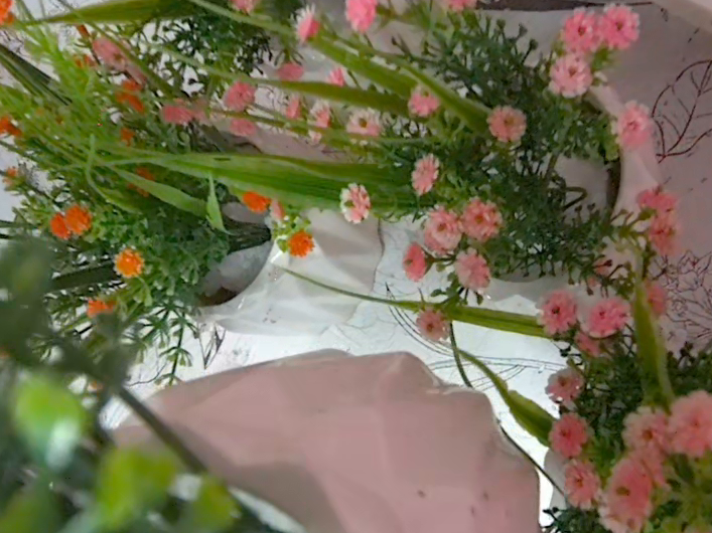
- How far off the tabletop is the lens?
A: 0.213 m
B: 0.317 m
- B
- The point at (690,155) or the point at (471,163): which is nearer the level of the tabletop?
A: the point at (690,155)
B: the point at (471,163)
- A
